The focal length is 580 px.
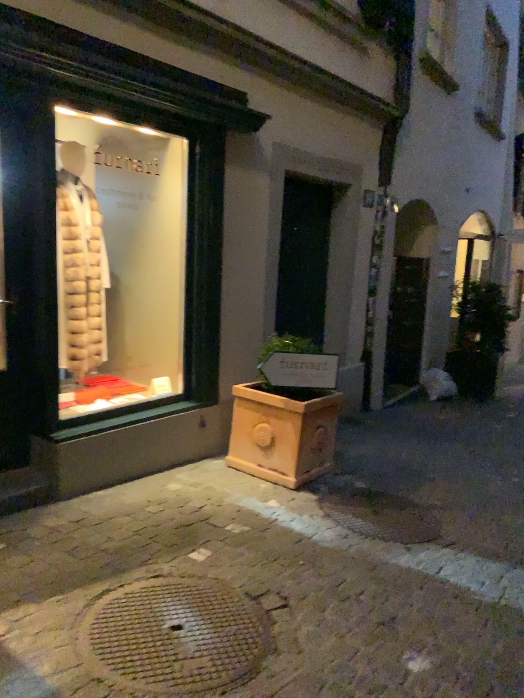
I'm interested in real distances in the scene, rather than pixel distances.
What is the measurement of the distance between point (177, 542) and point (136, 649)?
0.78 metres

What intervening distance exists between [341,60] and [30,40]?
294 cm

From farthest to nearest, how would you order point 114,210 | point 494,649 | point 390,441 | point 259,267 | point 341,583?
point 390,441 → point 259,267 → point 114,210 → point 341,583 → point 494,649

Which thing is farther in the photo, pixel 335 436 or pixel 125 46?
pixel 335 436

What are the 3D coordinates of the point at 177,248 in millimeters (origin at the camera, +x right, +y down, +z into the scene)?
(-566, -632, 3926)

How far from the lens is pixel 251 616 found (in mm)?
2246

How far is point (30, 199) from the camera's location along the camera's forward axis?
3.02 metres

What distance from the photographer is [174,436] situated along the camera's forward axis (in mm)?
3848

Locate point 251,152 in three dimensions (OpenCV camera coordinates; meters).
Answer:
(-0.07, -1.36, 4.18)

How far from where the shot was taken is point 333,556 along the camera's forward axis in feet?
9.12

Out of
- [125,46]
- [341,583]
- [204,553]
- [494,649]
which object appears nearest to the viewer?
[494,649]

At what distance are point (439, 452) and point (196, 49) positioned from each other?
11.4ft

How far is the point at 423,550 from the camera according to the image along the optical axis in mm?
2934

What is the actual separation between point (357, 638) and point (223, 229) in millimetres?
2781

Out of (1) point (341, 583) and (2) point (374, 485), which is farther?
(2) point (374, 485)

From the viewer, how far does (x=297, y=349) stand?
378 centimetres

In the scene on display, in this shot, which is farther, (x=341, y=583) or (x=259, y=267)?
(x=259, y=267)

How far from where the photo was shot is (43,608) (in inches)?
85.5

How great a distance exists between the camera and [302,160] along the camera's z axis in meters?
4.67

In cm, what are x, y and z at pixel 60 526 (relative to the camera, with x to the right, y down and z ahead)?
(-98, 91, 284)

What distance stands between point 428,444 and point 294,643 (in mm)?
3106

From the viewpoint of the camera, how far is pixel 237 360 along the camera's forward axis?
439cm

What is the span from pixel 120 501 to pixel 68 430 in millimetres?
495
